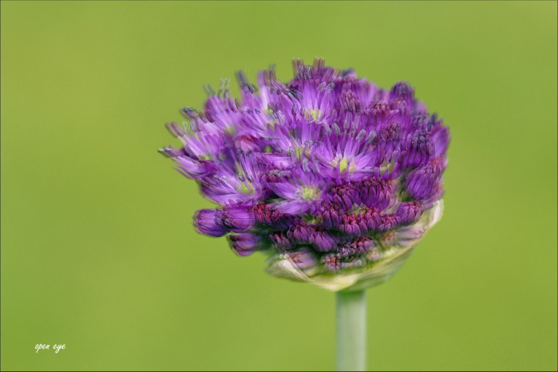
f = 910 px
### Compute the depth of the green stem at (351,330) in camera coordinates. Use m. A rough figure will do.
0.21 m

